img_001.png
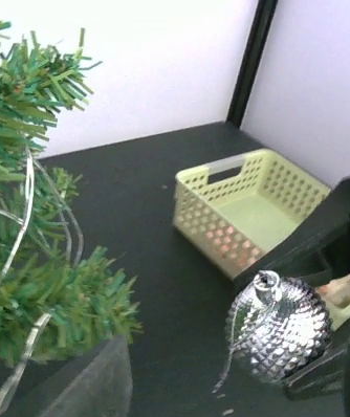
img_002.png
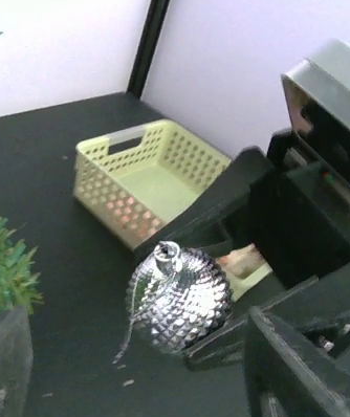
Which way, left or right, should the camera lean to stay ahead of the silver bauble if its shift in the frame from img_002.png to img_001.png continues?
right

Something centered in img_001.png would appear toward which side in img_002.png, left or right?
left

